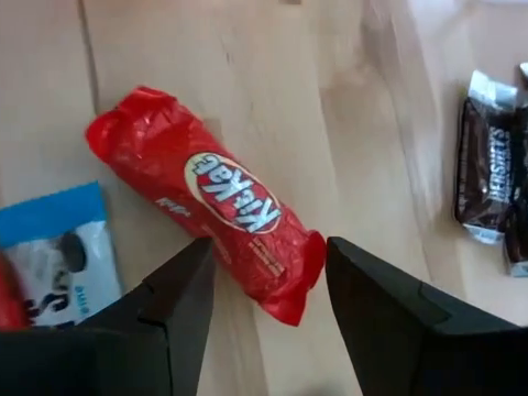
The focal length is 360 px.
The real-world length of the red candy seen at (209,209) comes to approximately 8.7cm.
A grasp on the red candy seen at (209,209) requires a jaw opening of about 2.8cm.
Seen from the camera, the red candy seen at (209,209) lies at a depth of 11.3cm.
